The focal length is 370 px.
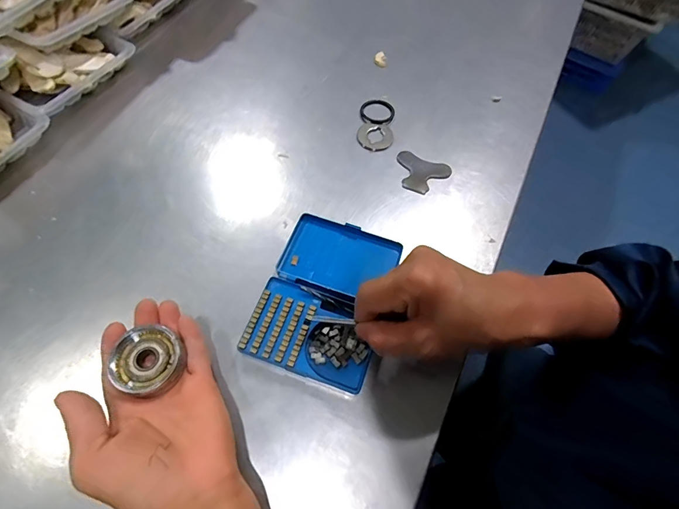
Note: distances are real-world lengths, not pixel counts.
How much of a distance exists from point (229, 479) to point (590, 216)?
84.15 inches

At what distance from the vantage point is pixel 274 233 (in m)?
0.562

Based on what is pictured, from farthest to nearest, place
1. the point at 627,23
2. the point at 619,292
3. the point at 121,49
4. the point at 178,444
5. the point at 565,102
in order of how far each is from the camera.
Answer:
the point at 565,102, the point at 627,23, the point at 121,49, the point at 619,292, the point at 178,444

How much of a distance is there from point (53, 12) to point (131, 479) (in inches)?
18.89

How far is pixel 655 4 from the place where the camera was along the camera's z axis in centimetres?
130.7

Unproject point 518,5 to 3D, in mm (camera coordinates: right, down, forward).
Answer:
(239, -332, 499)

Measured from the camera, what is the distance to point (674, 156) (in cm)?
148.2

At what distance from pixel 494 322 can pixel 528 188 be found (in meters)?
1.921

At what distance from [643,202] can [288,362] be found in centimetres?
200.5

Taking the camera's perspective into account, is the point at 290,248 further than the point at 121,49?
No

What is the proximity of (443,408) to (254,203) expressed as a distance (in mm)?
380

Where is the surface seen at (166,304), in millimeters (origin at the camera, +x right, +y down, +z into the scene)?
(-138, 40, 300)

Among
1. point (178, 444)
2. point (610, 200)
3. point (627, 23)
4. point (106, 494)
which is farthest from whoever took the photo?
point (610, 200)

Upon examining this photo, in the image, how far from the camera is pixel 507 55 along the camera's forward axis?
1.623 ft

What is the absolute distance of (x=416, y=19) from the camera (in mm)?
537

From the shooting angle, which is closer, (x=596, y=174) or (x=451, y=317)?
(x=451, y=317)

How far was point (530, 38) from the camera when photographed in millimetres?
496

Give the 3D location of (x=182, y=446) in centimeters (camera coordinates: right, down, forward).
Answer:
(-10.0, 12.2, 23.9)

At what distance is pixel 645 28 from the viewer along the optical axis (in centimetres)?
138.7

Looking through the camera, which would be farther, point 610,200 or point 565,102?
point 610,200

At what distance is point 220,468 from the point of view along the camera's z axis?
0.234 meters

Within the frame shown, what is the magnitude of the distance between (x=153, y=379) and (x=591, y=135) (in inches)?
76.24

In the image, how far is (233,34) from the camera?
511 mm
